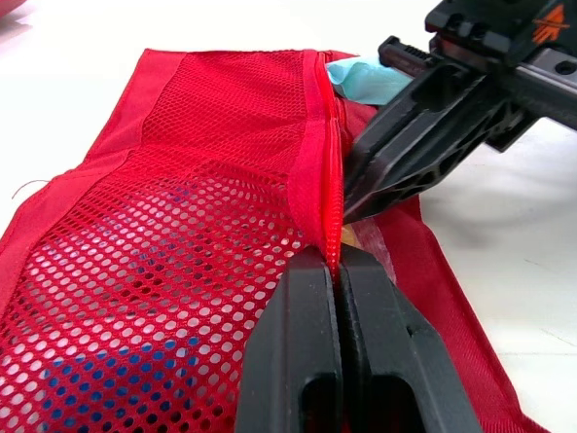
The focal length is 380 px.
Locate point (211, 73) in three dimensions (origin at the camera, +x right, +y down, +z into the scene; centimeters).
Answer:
(-4.4, -8.3, 22.2)

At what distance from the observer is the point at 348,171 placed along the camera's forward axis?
134 mm

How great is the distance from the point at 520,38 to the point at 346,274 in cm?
9.9

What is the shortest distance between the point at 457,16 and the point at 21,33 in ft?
1.321

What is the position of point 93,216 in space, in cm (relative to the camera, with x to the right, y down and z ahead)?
(-7.3, 0.0, 14.3)

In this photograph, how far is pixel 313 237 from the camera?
90mm

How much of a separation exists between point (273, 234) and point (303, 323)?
0.064m

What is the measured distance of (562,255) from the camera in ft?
0.499

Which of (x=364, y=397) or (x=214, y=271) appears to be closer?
(x=364, y=397)

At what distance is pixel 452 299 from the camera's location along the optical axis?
0.434 ft

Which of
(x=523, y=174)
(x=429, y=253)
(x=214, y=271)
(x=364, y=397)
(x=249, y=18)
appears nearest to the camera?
(x=364, y=397)

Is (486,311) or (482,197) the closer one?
(486,311)

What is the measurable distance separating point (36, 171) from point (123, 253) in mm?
95

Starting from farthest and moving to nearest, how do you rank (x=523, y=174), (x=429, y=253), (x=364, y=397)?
1. (x=523, y=174)
2. (x=429, y=253)
3. (x=364, y=397)

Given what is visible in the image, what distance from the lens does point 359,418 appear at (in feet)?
0.198

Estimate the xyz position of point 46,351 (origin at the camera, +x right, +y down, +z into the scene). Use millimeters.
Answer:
(-67, 37, 104)

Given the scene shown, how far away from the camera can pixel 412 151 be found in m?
0.130

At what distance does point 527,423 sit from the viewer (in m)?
0.102

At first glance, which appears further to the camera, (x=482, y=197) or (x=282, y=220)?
(x=482, y=197)

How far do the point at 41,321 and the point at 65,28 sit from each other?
0.367 metres

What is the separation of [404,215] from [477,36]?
7.1 cm

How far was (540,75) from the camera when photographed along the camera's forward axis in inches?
4.59

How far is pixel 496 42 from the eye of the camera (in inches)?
4.66
